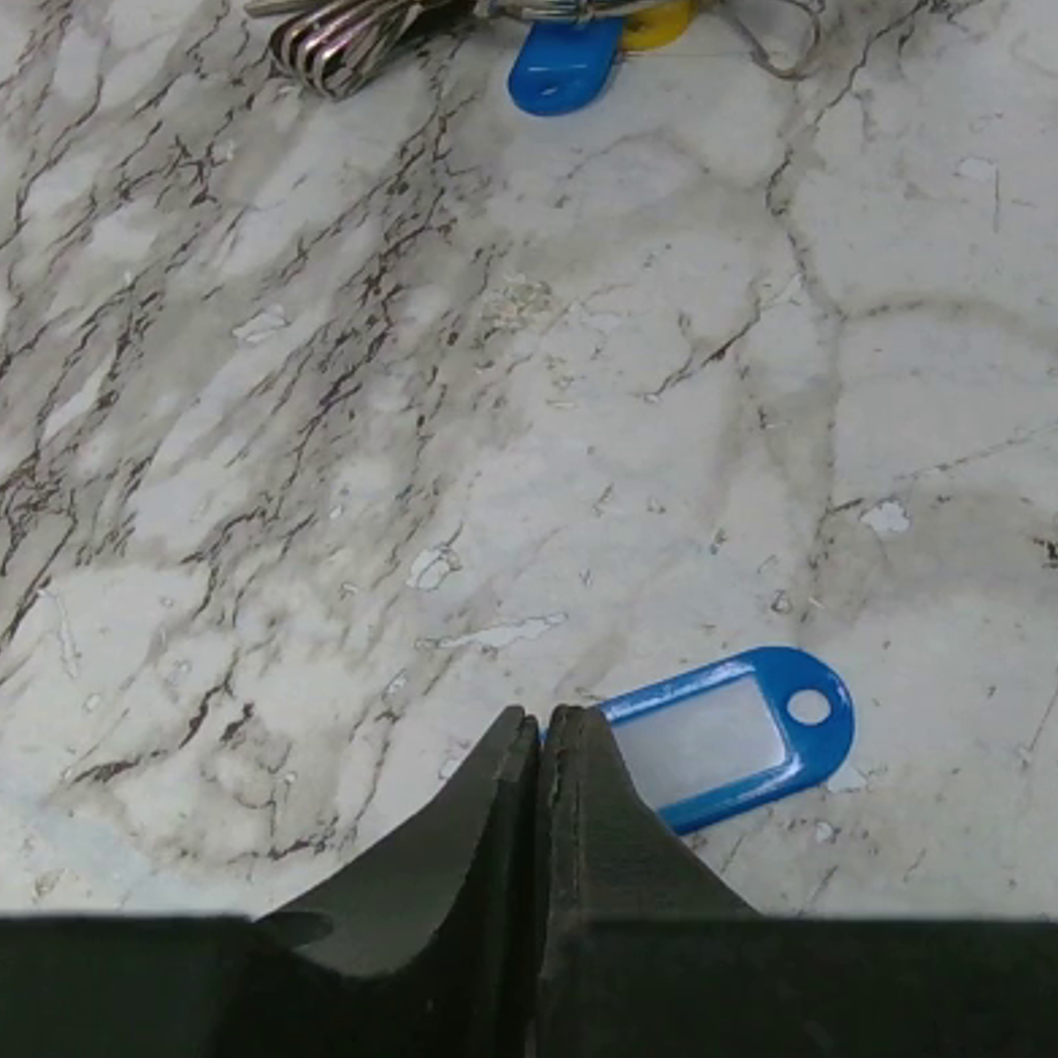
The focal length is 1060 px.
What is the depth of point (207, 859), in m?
0.153
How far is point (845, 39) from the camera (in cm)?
22.5
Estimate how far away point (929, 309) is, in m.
0.187
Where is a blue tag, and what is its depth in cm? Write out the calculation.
Location: (726, 737)
Edge pixels: (710, 665), (763, 804)
Apparent span = sqrt((763 - 710)^2 + (804 - 665)^2) = 149 px
Actual span ≈ 2.2 cm
Depth = focal length * actual span / apparent span = 1060 * 2.2 / 149 = 15.7 cm
